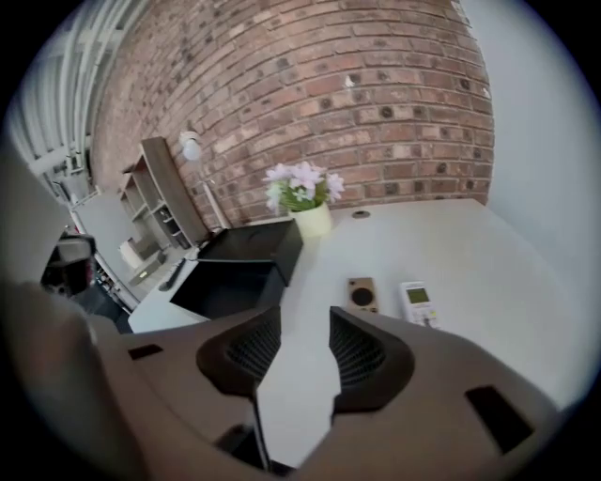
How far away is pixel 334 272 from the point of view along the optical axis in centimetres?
27.7

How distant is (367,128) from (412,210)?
29.0 cm

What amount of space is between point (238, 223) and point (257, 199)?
16.0 cm

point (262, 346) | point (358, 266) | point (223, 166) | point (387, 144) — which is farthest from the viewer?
point (223, 166)

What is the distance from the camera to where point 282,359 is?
0.168m

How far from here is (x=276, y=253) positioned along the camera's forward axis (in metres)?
0.244

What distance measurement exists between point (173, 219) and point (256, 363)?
2.746ft

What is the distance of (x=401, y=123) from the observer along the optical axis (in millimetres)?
302

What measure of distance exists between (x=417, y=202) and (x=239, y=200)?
0.710 metres

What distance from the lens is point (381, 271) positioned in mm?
248

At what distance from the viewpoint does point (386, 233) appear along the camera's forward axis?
33.0cm

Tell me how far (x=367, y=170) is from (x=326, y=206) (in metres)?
0.199

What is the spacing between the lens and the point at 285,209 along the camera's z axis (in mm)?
567

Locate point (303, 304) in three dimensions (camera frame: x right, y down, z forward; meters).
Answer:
(-0.001, 0.113, 0.234)

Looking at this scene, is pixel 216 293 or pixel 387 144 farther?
pixel 387 144

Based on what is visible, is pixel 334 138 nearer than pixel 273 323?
No

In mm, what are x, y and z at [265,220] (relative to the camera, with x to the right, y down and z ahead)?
(-173, -88, 613)

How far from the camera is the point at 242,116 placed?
37.9 cm

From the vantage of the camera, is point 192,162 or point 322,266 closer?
point 322,266

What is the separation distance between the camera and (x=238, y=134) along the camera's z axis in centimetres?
42.2

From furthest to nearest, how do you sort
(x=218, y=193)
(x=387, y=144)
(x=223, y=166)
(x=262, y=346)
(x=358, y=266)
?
(x=218, y=193) > (x=223, y=166) > (x=387, y=144) > (x=358, y=266) > (x=262, y=346)

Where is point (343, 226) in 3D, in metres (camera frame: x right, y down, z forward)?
(0.114, -0.039, 0.405)

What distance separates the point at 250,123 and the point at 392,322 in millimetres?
604
